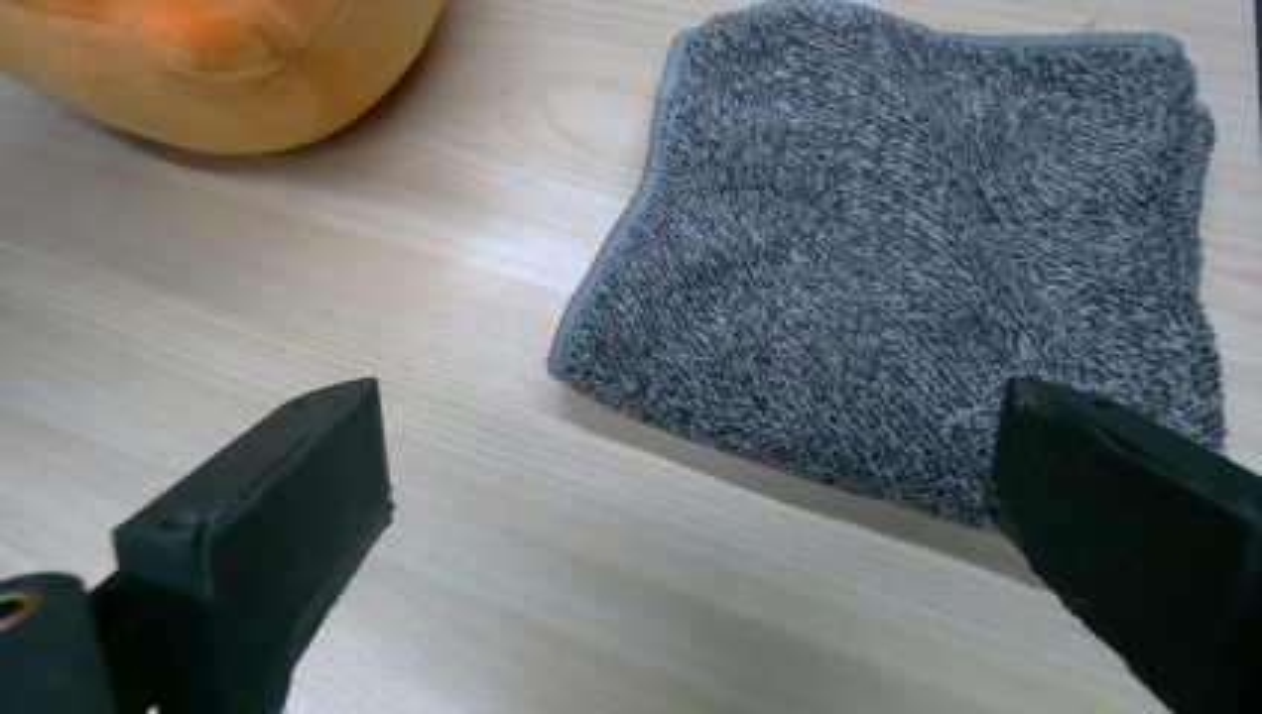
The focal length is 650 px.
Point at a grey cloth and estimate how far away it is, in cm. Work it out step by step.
Location: (924, 254)
Edge pixels: (613, 230), (1196, 294)
Apparent size = sqrt((1196 - 613)**2 + (294 - 230)**2) = 587 px
Real size ~ 13.4 cm
Depth = focal length * real size / apparent size = 650 * 13.4 / 587 = 14.8 cm
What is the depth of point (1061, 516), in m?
0.078
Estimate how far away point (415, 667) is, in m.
0.139
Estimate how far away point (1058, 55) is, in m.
0.174
